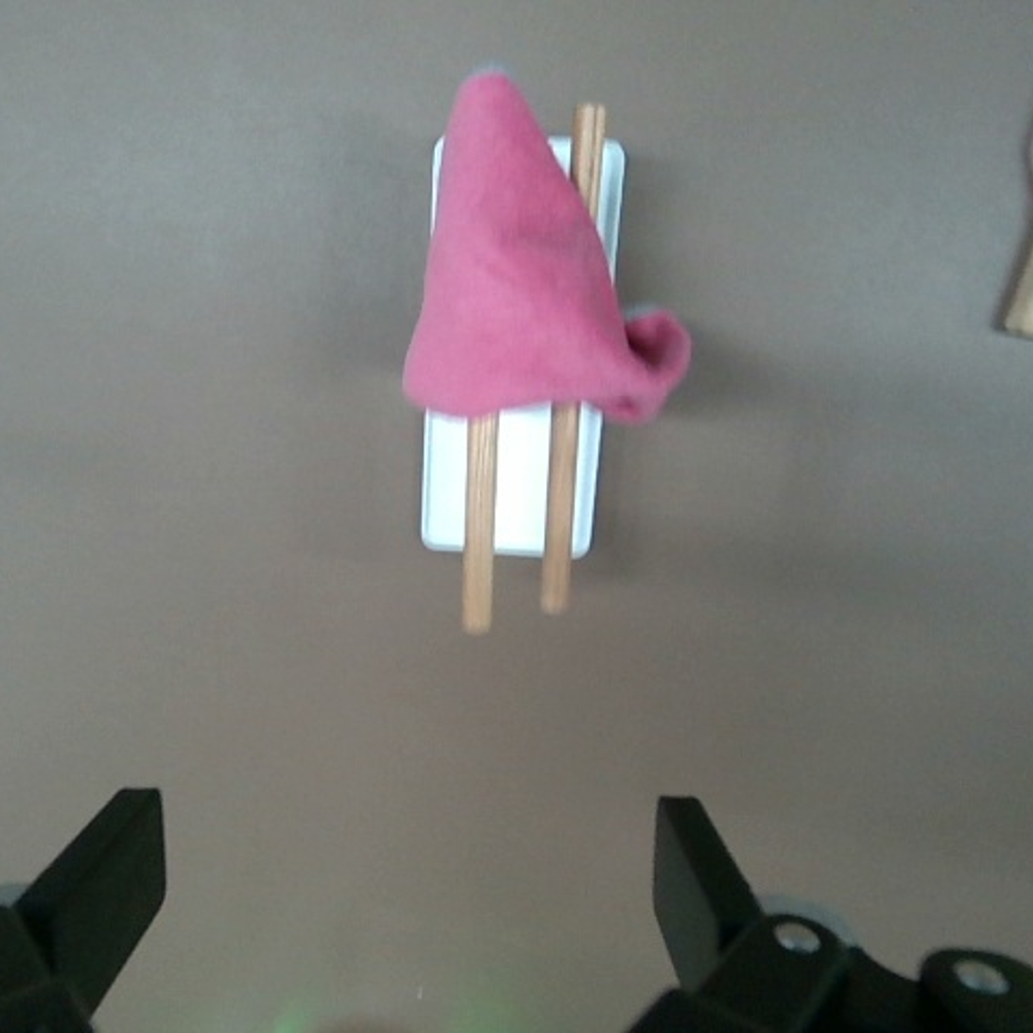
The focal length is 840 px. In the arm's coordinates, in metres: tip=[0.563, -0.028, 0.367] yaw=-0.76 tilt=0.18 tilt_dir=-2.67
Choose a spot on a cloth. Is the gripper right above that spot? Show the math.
Cloth: at (521, 280)
Where the gripper would land: (472, 529)
Offset right in the image ≈ 0.023 m
Offset up in the image ≈ 0.113 m
Image right, in the arm's axes = (cos(yaw), sin(yaw)) = (cos(-0.76), sin(-0.76)) = (0.725, -0.689)
Image up, in the arm's axes = (-sin(yaw), cos(yaw)) = (0.689, 0.725)
Move = offset right * image right + offset up * image up = 0.023 * (0.725, -0.689) + 0.113 * (0.689, 0.725) = (0.095, 0.066) m
Goal = tip + move = (0.563, -0.028) + (0.095, 0.066) = (0.658, 0.038) m
Distance to move = sqrt(0.095^2 + 0.066^2) = 0.116 m
Lined up (within 0.02 m)? 0.116 >= 0.02, so no
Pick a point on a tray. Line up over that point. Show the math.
Tray: at (517, 461)
Where the gripper would land: (472, 529)
Offset right in the image ≈ 0.021 m
Offset up in the image ≈ 0.011 m
Image right, in the arm's axes = (cos(yaw), sin(yaw)) = (cos(-0.76), sin(-0.76)) = (0.725, -0.689)
Image up, in the arm's axes = (-sin(yaw), cos(yaw)) = (0.689, 0.725)
Move = offset right * image right + offset up * image up = 0.021 * (0.725, -0.689) + 0.011 * (0.689, 0.725) = (0.023, -0.006) m
Goal = tip + move = (0.563, -0.028) + (0.023, -0.006) = (0.586, -0.034) m
Distance to move = sqrt(0.023^2 + (-0.006)^2) = 0.024 m
Lined up to begin with (within 0.02 m)? 0.024 >= 0.02, so no
